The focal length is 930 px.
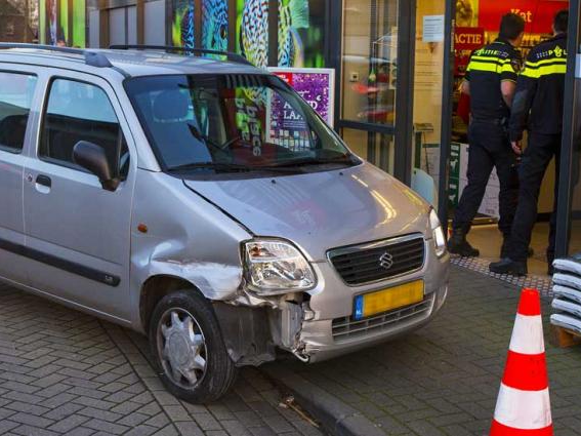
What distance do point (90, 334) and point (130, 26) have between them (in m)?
13.1

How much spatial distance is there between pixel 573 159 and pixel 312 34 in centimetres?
496

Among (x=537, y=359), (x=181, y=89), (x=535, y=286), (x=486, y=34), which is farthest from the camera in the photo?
(x=486, y=34)

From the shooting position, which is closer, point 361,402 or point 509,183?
point 361,402

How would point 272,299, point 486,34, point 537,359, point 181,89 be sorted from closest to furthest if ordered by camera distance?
point 537,359, point 272,299, point 181,89, point 486,34

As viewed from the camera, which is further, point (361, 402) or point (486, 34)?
point (486, 34)

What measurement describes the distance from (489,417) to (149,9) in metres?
14.1

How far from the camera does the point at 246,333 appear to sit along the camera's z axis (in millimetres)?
4869

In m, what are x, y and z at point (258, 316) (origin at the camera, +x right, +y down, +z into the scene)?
(-0.17, 0.51, 4.87)

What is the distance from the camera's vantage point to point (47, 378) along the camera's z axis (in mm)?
5621

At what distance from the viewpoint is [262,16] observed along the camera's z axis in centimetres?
1288

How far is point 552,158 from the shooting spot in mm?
8045

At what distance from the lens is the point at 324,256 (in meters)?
4.87

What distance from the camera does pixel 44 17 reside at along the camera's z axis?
80.6ft

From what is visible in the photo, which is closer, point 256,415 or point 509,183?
point 256,415

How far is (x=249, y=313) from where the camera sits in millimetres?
4852

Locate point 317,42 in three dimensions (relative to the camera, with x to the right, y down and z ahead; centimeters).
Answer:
(33, -215, 1138)

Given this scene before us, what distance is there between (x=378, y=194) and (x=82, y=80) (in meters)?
2.05

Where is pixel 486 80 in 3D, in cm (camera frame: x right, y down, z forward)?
(176, -124, 831)

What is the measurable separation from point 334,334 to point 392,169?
16.5 ft

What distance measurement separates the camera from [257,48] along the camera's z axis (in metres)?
13.2

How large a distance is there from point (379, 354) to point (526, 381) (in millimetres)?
1938

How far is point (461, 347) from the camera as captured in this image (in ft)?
19.5
